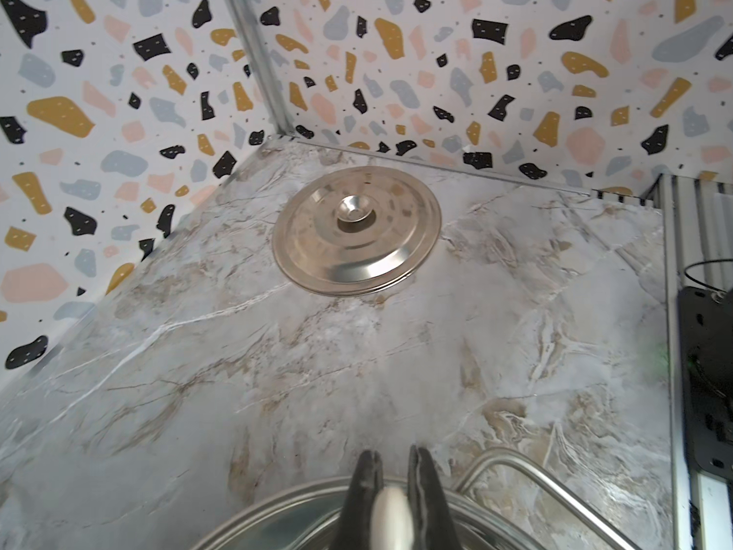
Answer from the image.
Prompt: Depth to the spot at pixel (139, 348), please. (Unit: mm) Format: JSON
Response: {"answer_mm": 449}

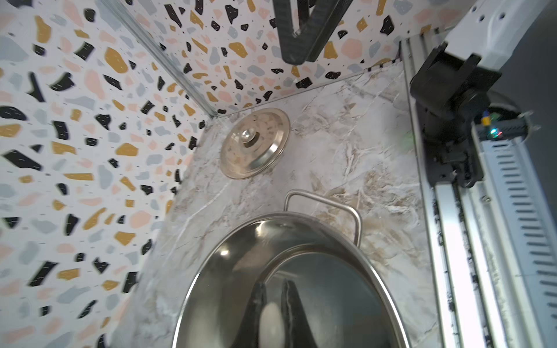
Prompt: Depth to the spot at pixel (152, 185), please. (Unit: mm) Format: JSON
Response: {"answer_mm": 654}

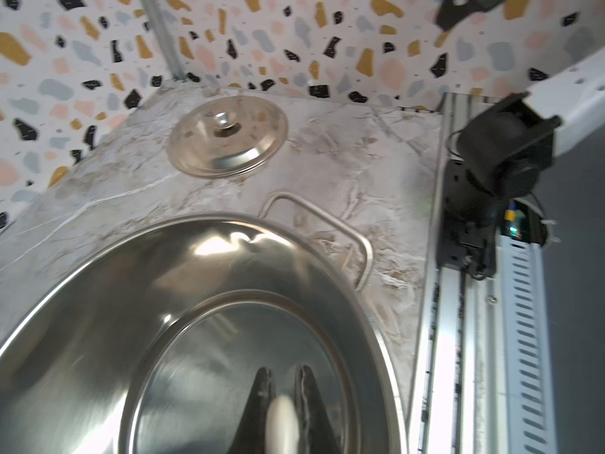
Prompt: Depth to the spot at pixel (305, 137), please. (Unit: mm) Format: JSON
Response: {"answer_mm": 527}

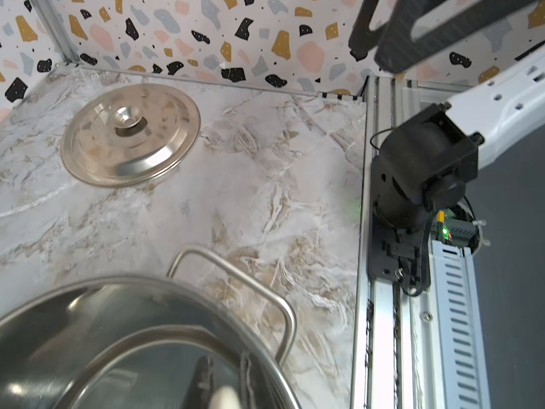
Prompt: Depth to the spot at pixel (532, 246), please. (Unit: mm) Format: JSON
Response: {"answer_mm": 430}

